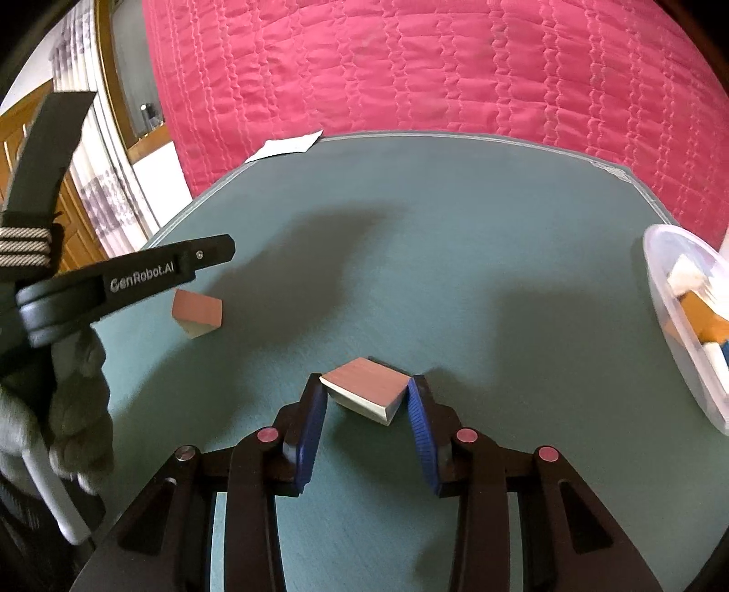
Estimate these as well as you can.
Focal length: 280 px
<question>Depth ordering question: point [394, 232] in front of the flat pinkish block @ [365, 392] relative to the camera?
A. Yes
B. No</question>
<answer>B</answer>
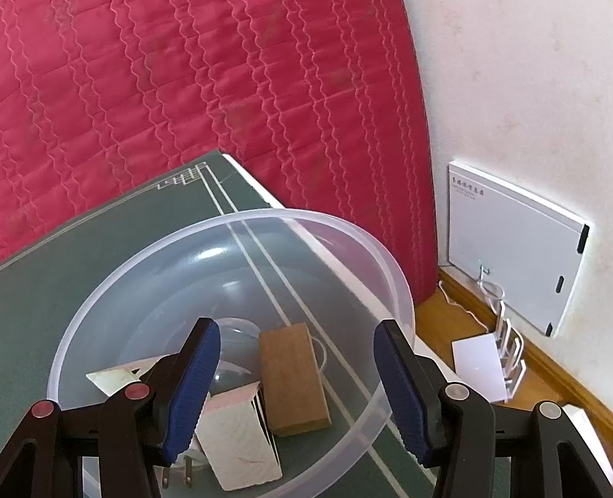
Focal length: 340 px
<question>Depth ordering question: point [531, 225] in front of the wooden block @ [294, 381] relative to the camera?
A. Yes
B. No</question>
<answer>B</answer>
